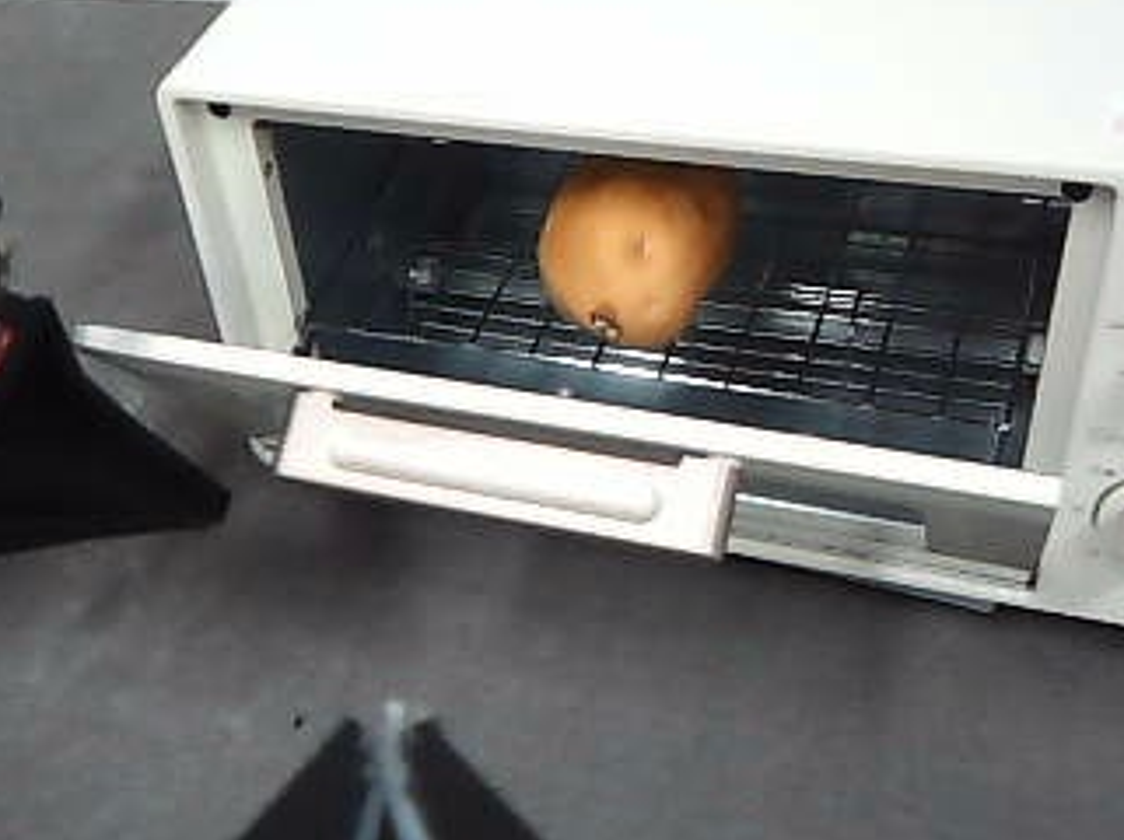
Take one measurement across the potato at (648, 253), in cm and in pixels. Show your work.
Actual size ≈ 6.2 cm
Opposite edges: (540, 238), (727, 264)
Size in the image = √((727 − 540)² + (264 − 238)²) = 189 px
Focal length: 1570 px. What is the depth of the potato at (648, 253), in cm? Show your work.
Depth = focal length × actual size ÷ size in the image = 1570 × 6.2 ÷ 189 = 51.5 cm
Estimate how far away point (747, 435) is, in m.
0.489
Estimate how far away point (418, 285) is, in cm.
68.2
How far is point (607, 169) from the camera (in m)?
0.517
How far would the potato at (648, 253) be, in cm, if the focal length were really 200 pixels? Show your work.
Depth = focal length × actual size ÷ size in the image = 200 × 6.2 ÷ 189 = 6.6 cm
